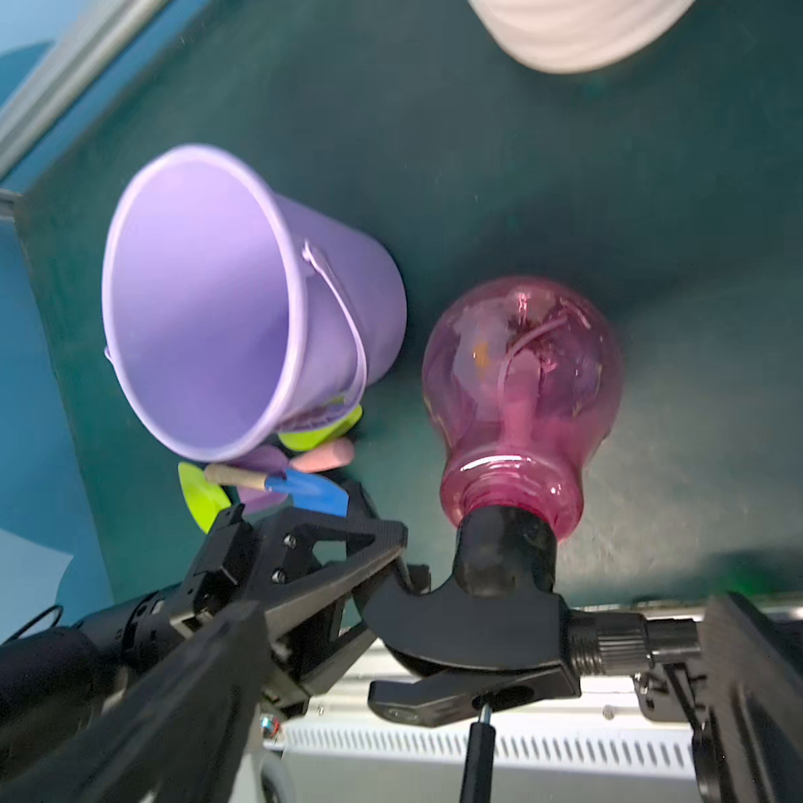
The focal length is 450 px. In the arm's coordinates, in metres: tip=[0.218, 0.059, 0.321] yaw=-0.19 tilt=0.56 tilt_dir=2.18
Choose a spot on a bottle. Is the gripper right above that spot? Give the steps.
Bottle: pixel (527, 456)
Going straight down, the gripper lands at: (620, 412)
Error right in the picture: about -0.027 m
Error up in the picture: about 0.003 m
Picture right, in the arm's axes = (cos(yaw), sin(yaw)) = (cos(-0.19), sin(-0.19)) = (0.982, -0.189)
Picture up, in the arm's axes = (-sin(yaw), cos(yaw)) = (0.189, 0.982)
Move = error right * picture right + error up * picture up = -0.027 * (0.982, -0.189) + 0.003 * (0.189, 0.982) = (-0.026, 0.008) m
New position = tip + move = (0.218, 0.059) + (-0.026, 0.008) = (0.192, 0.067) m
Length of the move = sqrt((-0.026)^2 + 0.008^2) = 0.027 m
Lined up (within 0.02 m)? 0.027 >= 0.02, so no
